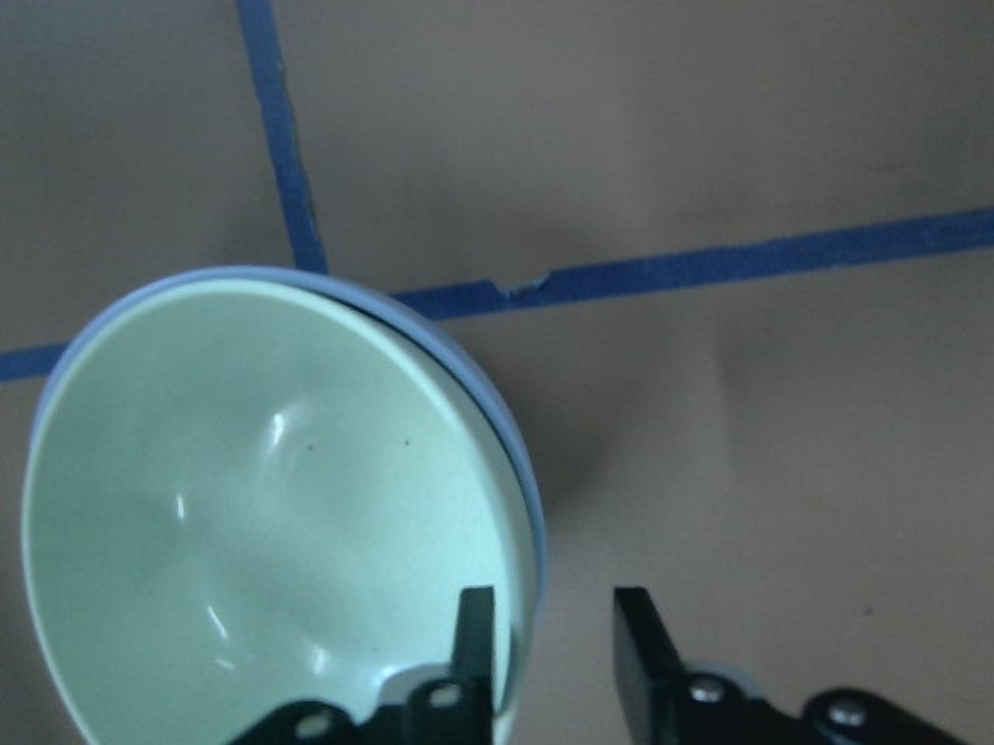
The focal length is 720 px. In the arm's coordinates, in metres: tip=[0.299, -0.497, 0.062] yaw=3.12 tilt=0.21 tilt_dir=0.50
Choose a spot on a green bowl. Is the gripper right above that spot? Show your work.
Green bowl: at (263, 514)
Going straight down, the gripper lands at: (577, 520)
Error right in the image ≈ -0.090 m
Error up in the image ≈ 0.008 m
Image right, in the arm's axes = (cos(yaw), sin(yaw)) = (cos(3.12), sin(3.12)) = (-1.000, 0.022)
Image up, in the arm's axes = (-sin(yaw), cos(yaw)) = (-0.022, -1.000)
Move = error right × image right + error up × image up = -0.090 × (-1.000, 0.022) + 0.008 × (-0.022, -1.000) = (0.090, -0.010) m
Goal = tip + move = (0.299, -0.497) + (0.090, -0.010) = (0.389, -0.507) m
Length of the move = √(0.090² + (-0.010)²) = 0.091 m
Lined up (within 0.02 m)? 0.091 ≥ 0.02, so no
